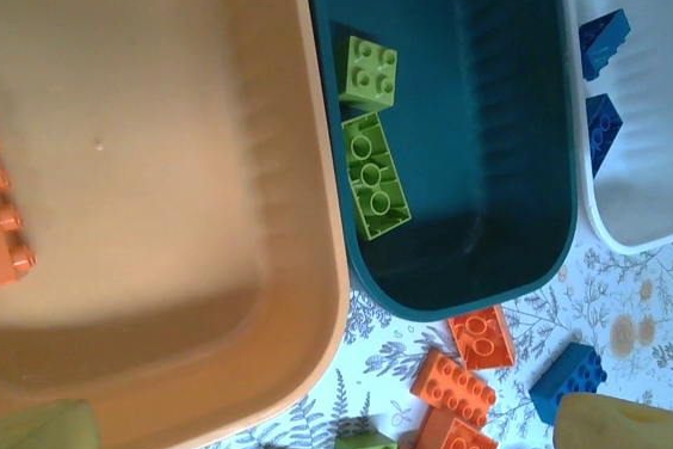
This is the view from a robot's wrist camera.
Reading the photo right to left like a line of Arabic text, do you come to the teal container at (479, 129) after or before the photo's centre?
before

If one arm comes in from the left edge of the photo and another from the right, which arm is farther from the teal container at (479, 129), left or right?
left

Which side of the image centre has room free of the orange container at (148, 91), right or left?
right

